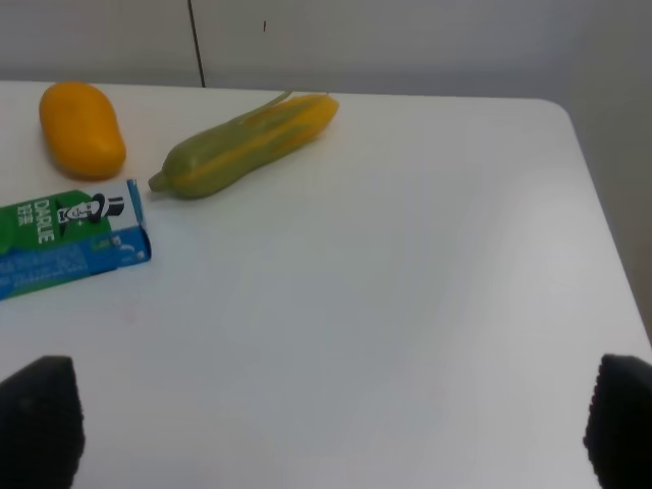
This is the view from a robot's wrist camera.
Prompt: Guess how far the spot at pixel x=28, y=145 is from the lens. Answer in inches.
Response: 23.6 inches

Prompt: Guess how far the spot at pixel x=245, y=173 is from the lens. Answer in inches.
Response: 22.2 inches

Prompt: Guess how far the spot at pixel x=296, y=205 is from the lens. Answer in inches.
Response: 21.7 inches

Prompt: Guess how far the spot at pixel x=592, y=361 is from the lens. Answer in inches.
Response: 17.5 inches

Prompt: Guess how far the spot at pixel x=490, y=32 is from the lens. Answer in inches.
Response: 25.8 inches

